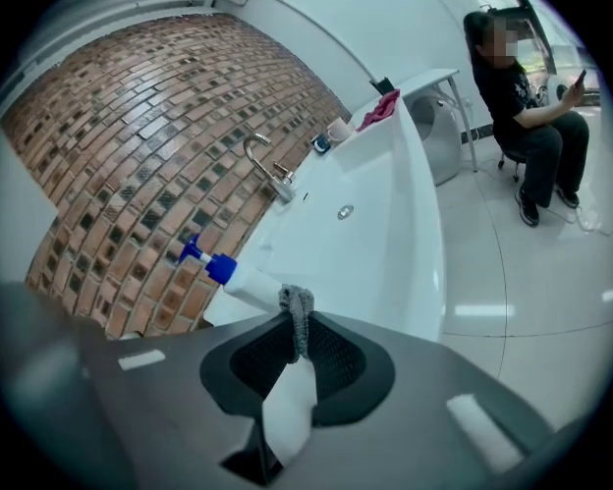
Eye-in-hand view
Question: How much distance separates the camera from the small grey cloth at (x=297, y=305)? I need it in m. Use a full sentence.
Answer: Along the camera's viewing axis, the small grey cloth at (x=297, y=305) is 0.105 metres out.

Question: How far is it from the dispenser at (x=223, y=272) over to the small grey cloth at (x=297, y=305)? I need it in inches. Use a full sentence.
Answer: As the crow flies, the dispenser at (x=223, y=272) to the small grey cloth at (x=297, y=305) is 3.3 inches.

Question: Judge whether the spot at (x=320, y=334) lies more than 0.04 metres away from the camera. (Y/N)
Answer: Y

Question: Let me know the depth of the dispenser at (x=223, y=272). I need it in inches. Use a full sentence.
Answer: In this image, the depth of the dispenser at (x=223, y=272) is roughly 5.4 inches.

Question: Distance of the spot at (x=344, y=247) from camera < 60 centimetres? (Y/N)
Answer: Y

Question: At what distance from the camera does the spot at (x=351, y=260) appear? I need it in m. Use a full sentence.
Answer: The z-distance from the camera to the spot at (x=351, y=260) is 0.391 metres.

